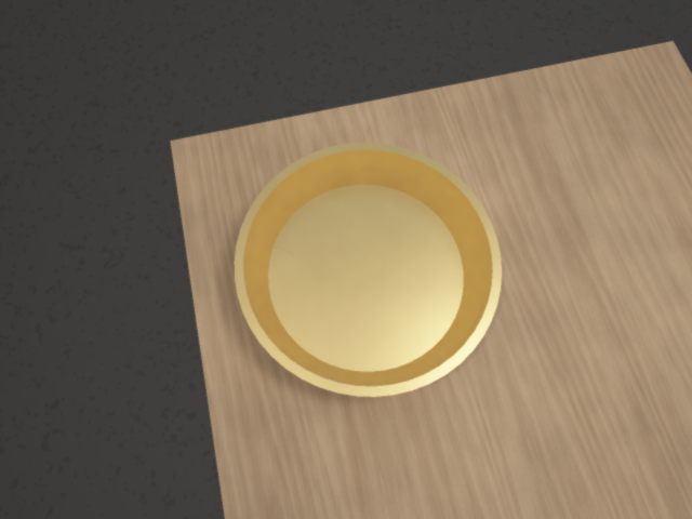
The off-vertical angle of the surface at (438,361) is 20°.
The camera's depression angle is 71°.
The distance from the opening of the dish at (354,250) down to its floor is 0.023 m.
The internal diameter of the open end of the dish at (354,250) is 0.123 m.
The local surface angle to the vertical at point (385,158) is 16°.
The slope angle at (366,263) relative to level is 0°.
